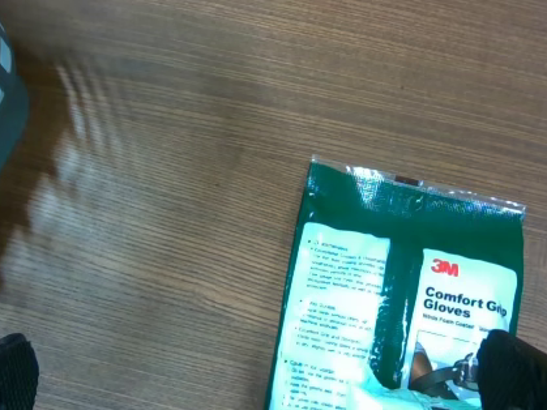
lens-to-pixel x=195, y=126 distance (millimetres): 276
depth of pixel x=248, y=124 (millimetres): 279
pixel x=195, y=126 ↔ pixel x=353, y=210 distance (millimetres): 115
